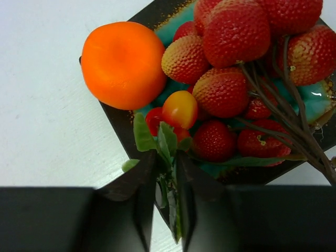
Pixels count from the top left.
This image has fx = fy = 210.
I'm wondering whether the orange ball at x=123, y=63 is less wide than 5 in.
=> yes
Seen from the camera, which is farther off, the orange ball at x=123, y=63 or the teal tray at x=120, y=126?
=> the teal tray
